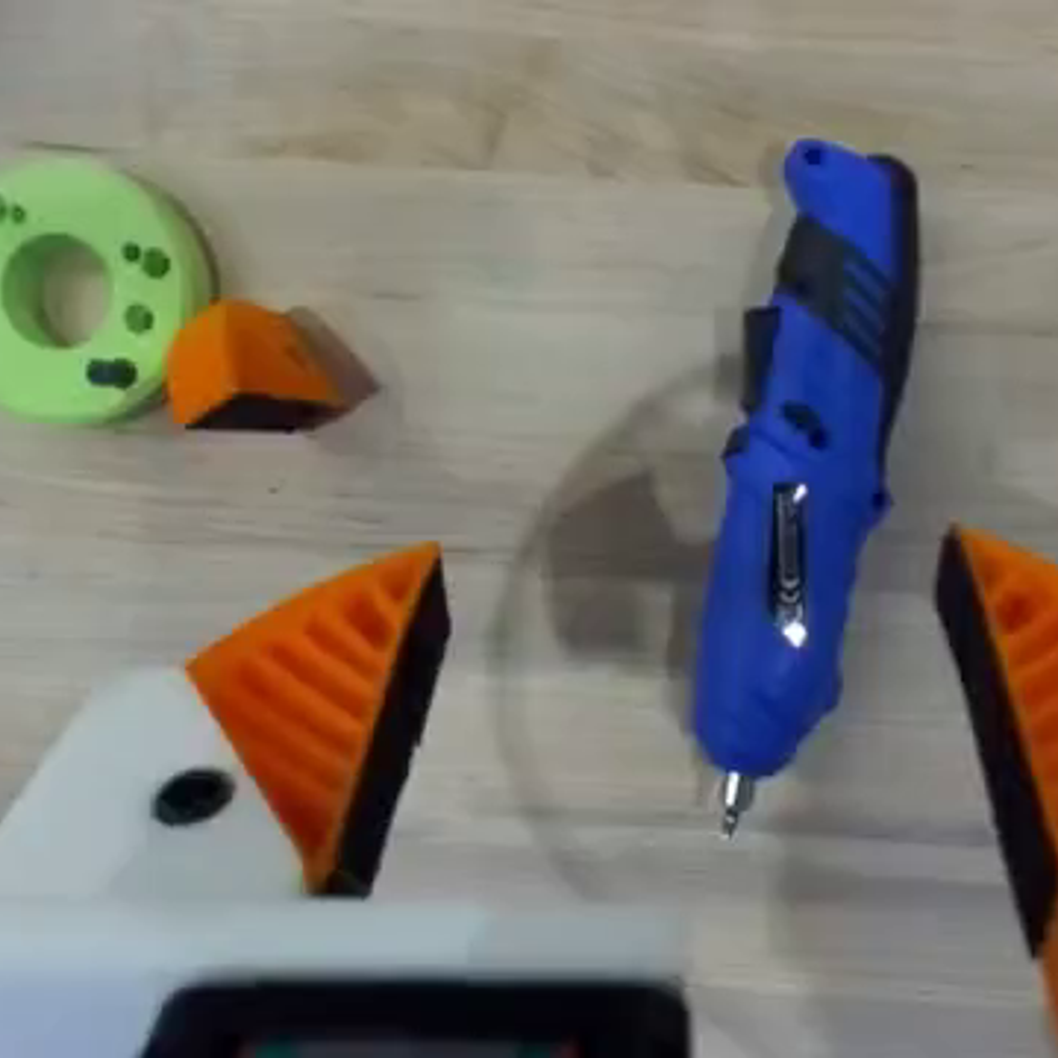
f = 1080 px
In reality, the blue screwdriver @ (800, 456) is 0.05m wide.
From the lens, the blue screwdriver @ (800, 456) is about 0.34m away.
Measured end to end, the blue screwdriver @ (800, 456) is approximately 0.20m.
